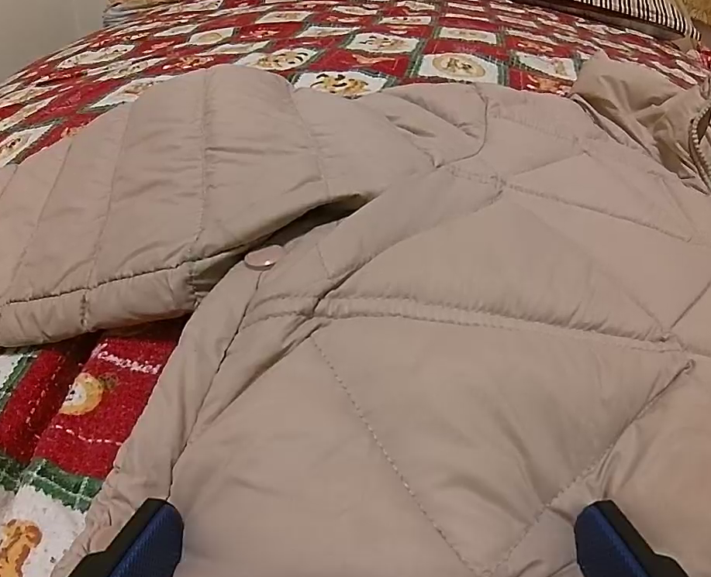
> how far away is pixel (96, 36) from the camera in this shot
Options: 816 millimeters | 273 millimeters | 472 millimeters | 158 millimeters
816 millimeters
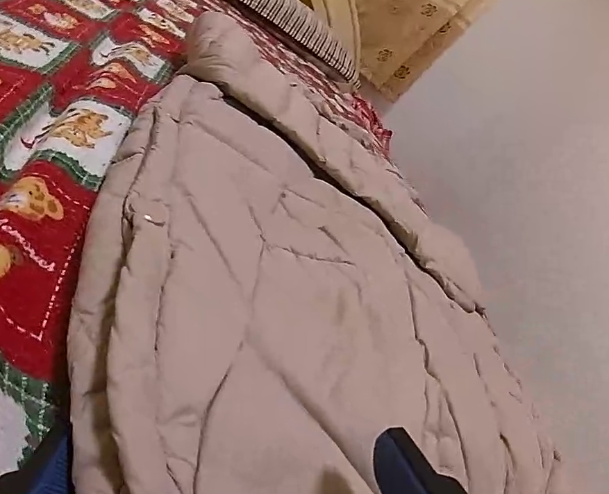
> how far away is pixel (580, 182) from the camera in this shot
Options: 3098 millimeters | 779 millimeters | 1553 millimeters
1553 millimeters
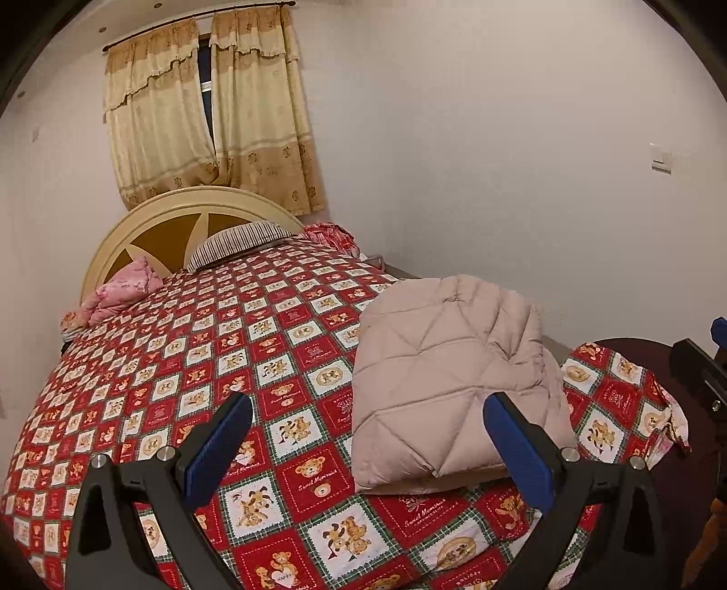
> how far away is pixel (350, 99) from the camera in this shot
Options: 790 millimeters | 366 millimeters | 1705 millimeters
1705 millimeters
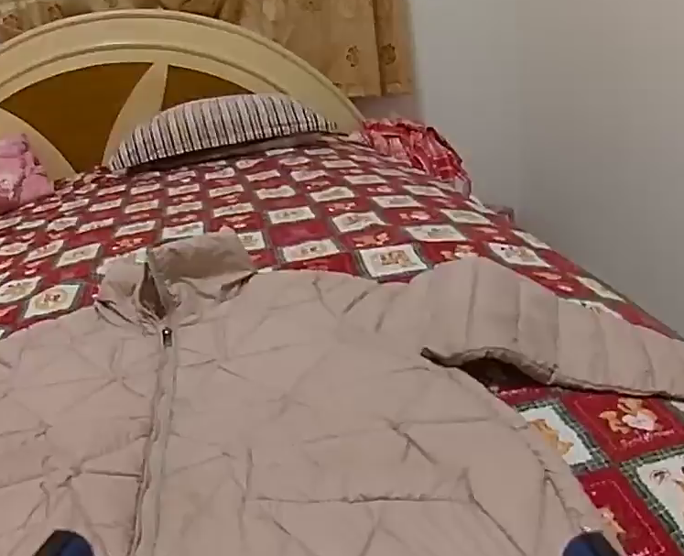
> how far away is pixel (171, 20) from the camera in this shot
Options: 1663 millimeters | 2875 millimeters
1663 millimeters
